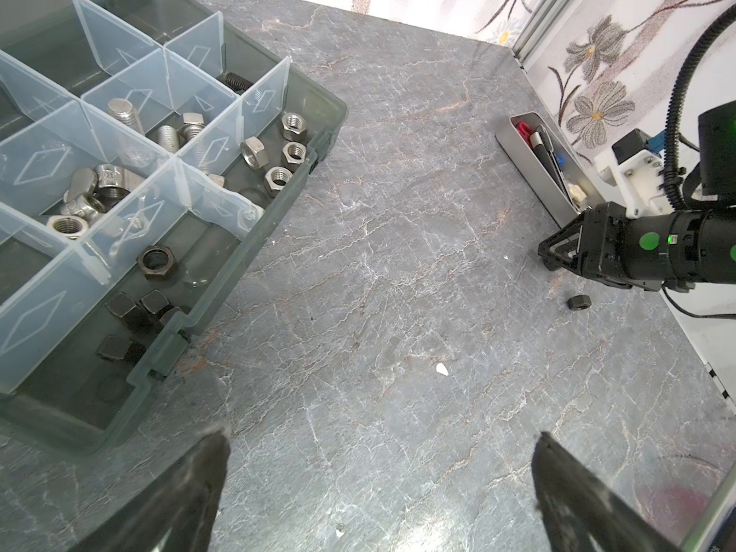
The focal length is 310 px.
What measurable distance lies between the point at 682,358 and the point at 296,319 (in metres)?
0.52

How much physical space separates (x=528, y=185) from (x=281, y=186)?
13.71 inches

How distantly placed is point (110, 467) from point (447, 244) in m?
0.31

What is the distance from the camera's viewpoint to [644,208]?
0.991ft

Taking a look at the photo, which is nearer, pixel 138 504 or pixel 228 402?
pixel 138 504

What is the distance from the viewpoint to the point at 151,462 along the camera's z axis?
18.8 centimetres

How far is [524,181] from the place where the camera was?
0.43 metres

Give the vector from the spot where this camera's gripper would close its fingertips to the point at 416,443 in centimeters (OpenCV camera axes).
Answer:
(3.6, 7.4, 14.9)

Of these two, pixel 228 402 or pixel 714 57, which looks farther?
pixel 714 57

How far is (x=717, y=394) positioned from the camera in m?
0.41

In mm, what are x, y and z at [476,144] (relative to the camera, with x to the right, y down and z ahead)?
(155, -175, 430)

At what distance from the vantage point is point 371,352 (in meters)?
0.26

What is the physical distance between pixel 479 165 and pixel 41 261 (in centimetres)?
43.5

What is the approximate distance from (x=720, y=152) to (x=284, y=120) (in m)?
0.35

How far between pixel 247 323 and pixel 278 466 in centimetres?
9.4

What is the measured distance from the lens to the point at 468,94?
0.47 metres

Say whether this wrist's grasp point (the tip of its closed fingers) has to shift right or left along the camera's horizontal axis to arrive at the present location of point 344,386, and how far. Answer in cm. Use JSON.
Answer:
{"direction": "left", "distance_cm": 2.0}

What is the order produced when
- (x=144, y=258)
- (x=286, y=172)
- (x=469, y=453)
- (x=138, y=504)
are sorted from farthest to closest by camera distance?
(x=286, y=172), (x=469, y=453), (x=144, y=258), (x=138, y=504)

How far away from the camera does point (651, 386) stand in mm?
366

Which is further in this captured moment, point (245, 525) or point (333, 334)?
point (333, 334)

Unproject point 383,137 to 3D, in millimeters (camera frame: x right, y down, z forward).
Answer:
(20, -155, 366)

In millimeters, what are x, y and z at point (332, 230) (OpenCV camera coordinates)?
(-32, -41, 292)

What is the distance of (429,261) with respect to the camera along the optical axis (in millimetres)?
318

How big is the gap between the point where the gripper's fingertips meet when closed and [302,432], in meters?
0.14

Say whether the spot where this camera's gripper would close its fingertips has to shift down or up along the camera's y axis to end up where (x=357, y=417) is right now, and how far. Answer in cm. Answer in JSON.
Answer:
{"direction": "down", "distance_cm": 5.1}

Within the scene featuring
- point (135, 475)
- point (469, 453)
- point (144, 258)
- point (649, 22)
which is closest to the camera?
point (135, 475)

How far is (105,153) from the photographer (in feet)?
0.75
